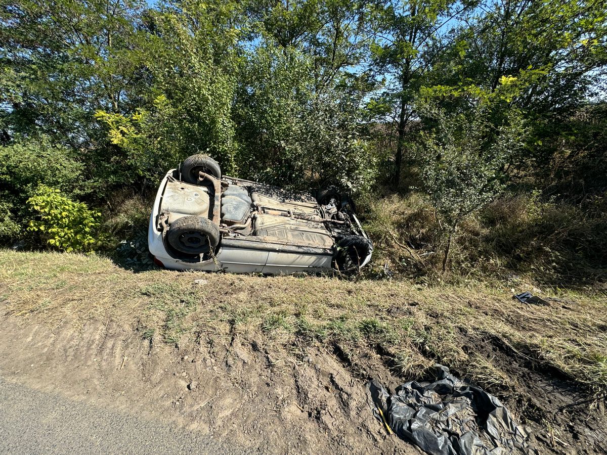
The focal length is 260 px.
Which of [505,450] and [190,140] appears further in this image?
[190,140]

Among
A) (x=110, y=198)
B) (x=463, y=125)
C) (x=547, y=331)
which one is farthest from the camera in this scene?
(x=110, y=198)

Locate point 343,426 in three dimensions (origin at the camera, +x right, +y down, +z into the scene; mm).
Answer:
(341, 1707, 2213)

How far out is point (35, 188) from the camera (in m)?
6.10

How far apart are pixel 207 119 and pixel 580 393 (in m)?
7.64

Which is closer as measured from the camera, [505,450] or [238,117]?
[505,450]

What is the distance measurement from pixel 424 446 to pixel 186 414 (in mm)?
1987

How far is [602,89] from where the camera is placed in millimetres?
6363

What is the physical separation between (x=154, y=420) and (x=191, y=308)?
137 cm

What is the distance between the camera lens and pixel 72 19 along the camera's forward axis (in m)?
7.64

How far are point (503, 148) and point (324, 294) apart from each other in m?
4.14

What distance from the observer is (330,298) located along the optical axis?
13.0 ft

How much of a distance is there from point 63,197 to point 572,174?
1294 centimetres

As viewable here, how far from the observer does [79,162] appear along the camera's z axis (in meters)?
7.07

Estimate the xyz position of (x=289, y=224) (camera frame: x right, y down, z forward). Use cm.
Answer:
(-28, -6, 526)

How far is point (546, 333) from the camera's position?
3029 millimetres

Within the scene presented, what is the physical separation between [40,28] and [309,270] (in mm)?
10377

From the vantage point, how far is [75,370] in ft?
8.62

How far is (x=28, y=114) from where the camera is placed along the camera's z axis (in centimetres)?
742

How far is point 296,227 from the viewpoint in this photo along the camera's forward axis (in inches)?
208

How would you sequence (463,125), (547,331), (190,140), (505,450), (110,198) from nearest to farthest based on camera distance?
(505,450) → (547,331) → (463,125) → (190,140) → (110,198)

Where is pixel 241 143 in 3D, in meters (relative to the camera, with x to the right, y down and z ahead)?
(-1.77, -2.40, 7.36)
